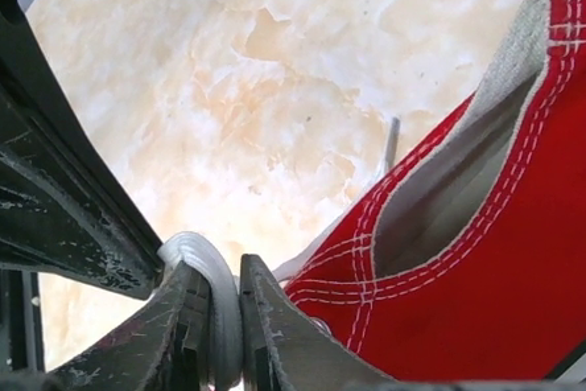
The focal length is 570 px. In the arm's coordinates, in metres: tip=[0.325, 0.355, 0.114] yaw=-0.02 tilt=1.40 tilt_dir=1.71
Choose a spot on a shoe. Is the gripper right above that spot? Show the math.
Shoe: pixel (581, 213)
Going straight down, the gripper lands at: (398, 330)
Error right in the image ≈ 0.078 m
Error up in the image ≈ 0.003 m
Image right, in the arm's axes = (cos(yaw), sin(yaw)) = (cos(-0.02), sin(-0.02)) = (1.000, -0.020)
Image up, in the arm's axes = (-sin(yaw), cos(yaw)) = (0.020, 1.000)
Move = error right · image right + error up · image up = 0.078 · (1.000, -0.020) + 0.003 · (0.020, 1.000) = (0.078, 0.001) m
New position = tip + move = (0.325, 0.355) + (0.078, 0.001) = (0.403, 0.356) m
Distance to move = √(0.078² + 0.001²) = 0.078 m
Lined up (within 0.02 m)? 0.078 ≥ 0.02, so no
